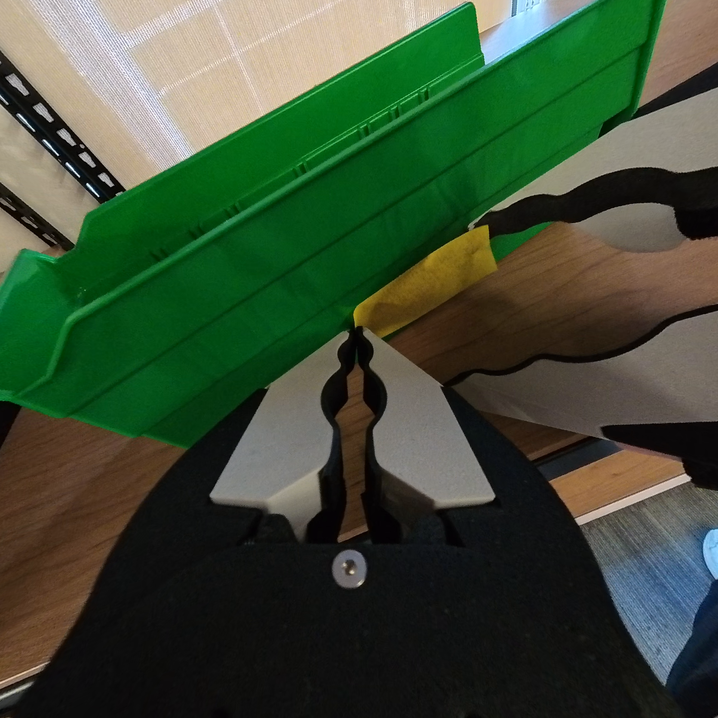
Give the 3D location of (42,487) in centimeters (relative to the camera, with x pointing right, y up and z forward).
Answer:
(-20.3, -8.2, 19.3)

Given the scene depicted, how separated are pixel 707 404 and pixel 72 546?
265 millimetres

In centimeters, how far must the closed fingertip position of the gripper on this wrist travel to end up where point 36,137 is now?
58.2

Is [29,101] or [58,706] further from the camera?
[29,101]

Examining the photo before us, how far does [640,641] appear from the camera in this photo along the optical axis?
2.741 ft

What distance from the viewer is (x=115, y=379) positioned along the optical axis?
0.101 m

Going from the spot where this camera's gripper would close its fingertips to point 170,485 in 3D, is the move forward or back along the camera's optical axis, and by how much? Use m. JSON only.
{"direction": "back", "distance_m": 0.085}

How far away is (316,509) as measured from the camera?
0.075 metres

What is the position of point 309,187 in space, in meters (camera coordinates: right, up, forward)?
(-0.016, 0.056, 0.097)

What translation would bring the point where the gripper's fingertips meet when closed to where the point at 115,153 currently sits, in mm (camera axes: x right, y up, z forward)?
(-375, 303, 313)

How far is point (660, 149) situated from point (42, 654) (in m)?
0.303

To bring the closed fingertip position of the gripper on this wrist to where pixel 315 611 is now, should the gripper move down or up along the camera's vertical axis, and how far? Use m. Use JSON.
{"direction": "down", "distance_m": 0.052}

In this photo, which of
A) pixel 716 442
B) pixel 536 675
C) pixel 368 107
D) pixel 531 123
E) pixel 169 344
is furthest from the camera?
pixel 368 107

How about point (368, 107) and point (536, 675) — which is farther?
point (368, 107)

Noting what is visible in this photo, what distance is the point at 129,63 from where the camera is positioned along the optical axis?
0.405 m

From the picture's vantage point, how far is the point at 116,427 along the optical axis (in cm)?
11.3

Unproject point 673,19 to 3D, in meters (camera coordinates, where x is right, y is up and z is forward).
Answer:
(0.329, 0.354, 0.315)

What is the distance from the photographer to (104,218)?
153mm

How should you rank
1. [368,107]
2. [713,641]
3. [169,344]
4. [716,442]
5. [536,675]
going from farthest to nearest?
[713,641], [368,107], [169,344], [716,442], [536,675]

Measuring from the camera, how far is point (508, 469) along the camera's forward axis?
0.231ft

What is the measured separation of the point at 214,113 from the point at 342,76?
424 millimetres

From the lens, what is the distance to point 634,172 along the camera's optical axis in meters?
0.091

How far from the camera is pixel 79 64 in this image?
39.4 cm

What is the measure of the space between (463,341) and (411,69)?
17.2 centimetres

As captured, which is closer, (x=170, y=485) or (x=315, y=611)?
(x=315, y=611)

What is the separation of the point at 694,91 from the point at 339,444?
13.8 centimetres

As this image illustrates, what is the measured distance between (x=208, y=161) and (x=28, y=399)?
142 millimetres
